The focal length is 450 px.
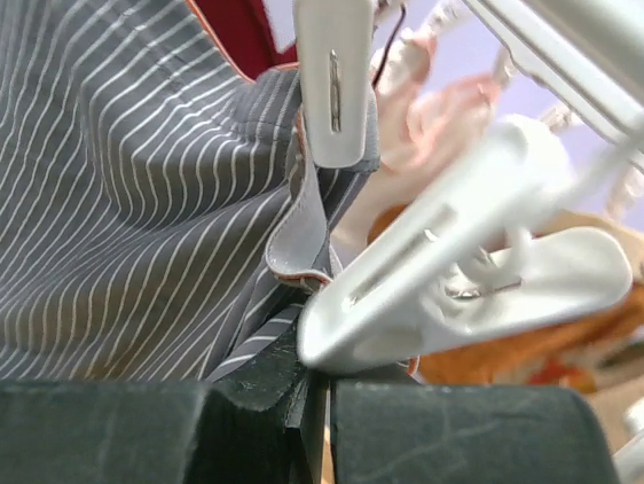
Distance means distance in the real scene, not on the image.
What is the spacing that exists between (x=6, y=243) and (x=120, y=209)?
0.214ft

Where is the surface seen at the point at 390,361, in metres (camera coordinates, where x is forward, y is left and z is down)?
(0.083, -0.013, 0.022)

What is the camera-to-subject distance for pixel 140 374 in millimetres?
180

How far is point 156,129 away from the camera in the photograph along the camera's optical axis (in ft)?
0.582

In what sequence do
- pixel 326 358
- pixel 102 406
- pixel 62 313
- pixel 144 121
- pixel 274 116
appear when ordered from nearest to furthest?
pixel 102 406 → pixel 326 358 → pixel 274 116 → pixel 144 121 → pixel 62 313

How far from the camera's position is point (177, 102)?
181 mm

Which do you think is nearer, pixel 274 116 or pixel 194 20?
pixel 274 116

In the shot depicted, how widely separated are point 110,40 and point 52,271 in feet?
0.337

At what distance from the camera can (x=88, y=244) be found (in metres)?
0.201

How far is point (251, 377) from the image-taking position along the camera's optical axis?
0.080 m

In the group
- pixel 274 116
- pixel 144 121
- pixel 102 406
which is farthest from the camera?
pixel 144 121

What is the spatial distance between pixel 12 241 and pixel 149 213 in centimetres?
7.6

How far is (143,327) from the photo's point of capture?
0.183m

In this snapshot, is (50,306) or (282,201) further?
(50,306)

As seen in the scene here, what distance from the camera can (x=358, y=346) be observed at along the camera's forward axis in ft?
0.264

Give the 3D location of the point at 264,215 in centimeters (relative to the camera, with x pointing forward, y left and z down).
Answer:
(16.6, 2.1, -1.0)

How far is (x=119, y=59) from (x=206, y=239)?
78mm

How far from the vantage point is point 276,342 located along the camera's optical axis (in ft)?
0.332

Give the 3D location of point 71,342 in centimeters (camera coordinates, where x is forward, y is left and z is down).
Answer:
(19.9, 10.8, 4.3)

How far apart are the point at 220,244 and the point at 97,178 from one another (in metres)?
0.072

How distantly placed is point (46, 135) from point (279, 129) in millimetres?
112

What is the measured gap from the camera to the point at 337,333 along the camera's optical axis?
0.264ft
